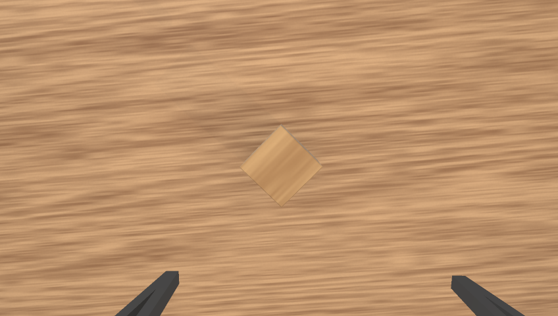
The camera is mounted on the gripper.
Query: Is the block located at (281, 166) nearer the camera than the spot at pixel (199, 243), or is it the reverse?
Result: the block located at (281, 166)
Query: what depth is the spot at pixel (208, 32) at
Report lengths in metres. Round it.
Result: 0.14 m
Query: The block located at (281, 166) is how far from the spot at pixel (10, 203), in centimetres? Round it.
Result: 14 cm
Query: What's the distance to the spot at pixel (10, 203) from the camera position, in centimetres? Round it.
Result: 15 cm
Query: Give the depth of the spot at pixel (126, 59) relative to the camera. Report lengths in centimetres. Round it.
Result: 14 cm
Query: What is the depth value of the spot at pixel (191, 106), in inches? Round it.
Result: 6 in
